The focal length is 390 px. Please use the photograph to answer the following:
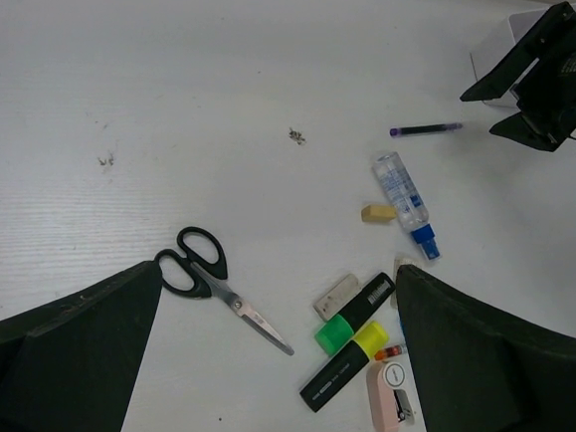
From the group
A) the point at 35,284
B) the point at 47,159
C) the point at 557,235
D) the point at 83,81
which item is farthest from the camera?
the point at 557,235

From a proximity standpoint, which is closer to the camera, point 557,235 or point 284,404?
point 284,404

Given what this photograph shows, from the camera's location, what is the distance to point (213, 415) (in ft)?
1.091

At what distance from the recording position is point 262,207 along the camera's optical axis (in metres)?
0.402

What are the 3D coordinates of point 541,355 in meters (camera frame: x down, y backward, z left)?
(0.023, -0.062, -0.042)

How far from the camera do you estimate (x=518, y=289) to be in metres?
0.476

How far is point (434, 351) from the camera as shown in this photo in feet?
0.350

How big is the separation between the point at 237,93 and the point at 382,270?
0.827 ft

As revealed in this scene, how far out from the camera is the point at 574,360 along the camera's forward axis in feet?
0.180

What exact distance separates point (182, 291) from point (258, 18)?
0.333 metres

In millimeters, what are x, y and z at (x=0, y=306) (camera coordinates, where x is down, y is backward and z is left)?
(72, -309, 231)

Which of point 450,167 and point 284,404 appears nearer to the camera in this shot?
point 284,404

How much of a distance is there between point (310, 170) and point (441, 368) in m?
0.343

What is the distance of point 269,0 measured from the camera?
0.483m

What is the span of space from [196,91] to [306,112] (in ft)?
0.412

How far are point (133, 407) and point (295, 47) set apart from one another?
1.377 ft

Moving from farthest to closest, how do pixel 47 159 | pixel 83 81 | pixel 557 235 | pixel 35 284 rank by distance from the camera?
pixel 557 235 → pixel 83 81 → pixel 47 159 → pixel 35 284

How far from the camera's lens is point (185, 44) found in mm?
429

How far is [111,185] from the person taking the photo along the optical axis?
362 mm

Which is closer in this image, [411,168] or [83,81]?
[83,81]

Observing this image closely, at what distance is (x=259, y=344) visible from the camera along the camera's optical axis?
0.362 meters

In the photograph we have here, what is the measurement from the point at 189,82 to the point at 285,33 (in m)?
0.141

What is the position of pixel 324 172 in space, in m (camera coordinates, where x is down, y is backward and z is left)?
(-0.048, -0.437, -0.041)
